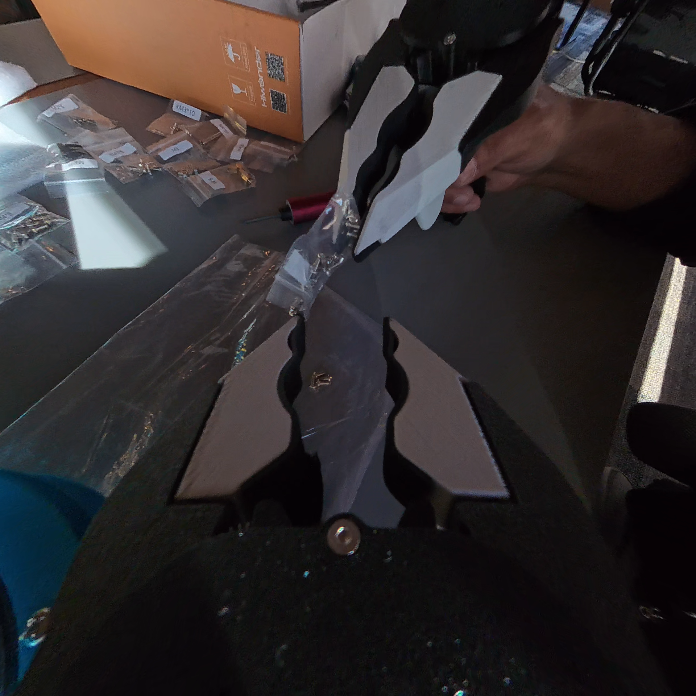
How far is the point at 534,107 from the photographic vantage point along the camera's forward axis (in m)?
0.182

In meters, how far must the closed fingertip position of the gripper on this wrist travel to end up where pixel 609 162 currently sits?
0.253

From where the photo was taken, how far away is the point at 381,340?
201 mm

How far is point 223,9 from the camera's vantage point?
9.07 inches

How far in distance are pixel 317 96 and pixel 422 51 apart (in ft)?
0.590

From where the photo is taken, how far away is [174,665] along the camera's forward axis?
0.126 ft

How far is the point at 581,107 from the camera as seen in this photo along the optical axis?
0.199 m

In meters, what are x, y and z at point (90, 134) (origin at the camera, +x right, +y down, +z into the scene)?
(-0.232, -0.193, 0.264)

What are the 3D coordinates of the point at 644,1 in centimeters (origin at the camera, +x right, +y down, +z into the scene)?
(120.5, -140.7, 118.8)

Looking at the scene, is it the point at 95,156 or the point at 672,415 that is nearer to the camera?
the point at 95,156

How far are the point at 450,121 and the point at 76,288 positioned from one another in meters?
0.246

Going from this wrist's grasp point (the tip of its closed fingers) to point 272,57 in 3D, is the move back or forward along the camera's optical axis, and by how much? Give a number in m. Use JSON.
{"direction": "forward", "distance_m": 0.092}

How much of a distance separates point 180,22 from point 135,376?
0.998 ft

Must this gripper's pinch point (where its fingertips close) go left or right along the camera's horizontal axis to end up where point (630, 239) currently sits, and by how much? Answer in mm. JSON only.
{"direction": "right", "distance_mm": 272}

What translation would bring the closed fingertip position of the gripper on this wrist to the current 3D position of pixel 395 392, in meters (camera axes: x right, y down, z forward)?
(0.018, 0.031, -0.044)

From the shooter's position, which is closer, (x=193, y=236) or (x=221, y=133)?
(x=193, y=236)

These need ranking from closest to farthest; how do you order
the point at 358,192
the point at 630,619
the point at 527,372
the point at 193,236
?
1. the point at 630,619
2. the point at 358,192
3. the point at 527,372
4. the point at 193,236

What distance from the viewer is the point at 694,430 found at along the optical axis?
0.284 metres

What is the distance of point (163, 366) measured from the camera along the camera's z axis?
6.97 inches

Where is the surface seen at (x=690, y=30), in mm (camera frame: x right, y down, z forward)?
(1416, -1313, 1208)

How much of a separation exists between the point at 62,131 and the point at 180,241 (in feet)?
0.603

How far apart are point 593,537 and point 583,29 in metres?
5.208

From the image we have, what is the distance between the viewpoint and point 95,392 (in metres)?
0.166

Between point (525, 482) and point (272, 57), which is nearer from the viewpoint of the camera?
point (525, 482)

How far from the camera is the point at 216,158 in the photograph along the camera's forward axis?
273 mm

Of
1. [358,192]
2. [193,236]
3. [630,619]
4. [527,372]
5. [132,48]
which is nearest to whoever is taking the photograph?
[630,619]

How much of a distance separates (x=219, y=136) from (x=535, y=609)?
0.380 meters
